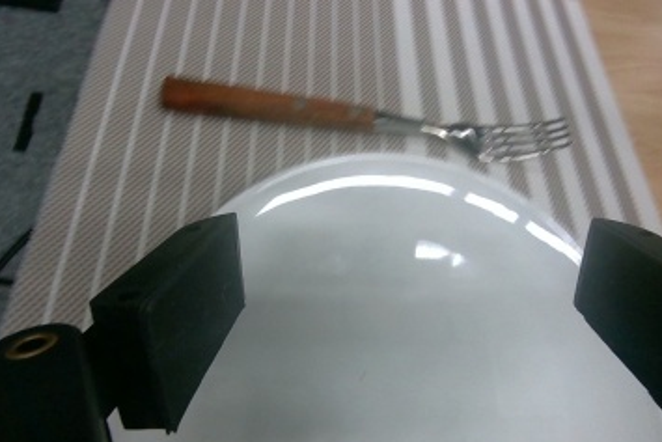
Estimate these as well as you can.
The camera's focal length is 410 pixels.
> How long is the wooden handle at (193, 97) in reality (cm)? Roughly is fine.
10 cm
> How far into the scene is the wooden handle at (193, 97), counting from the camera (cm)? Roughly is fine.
19 cm
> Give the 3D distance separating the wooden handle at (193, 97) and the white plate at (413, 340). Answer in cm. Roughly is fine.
15 cm
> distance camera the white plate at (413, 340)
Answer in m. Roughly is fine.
0.17 m
